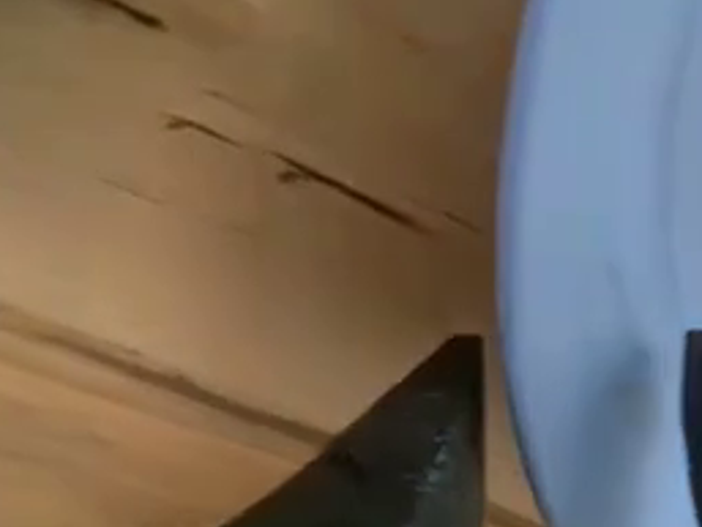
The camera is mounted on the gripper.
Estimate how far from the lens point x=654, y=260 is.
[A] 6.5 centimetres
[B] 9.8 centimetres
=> [B]
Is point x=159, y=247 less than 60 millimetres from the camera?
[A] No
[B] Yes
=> [A]
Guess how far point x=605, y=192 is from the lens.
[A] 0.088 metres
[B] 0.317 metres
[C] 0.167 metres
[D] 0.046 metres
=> [A]
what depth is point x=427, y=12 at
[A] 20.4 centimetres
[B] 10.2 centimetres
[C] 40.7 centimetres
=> [B]
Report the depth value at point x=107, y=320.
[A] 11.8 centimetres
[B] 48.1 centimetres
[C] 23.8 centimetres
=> [A]
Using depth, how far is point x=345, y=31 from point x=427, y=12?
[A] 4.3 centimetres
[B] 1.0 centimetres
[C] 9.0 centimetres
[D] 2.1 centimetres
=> [B]
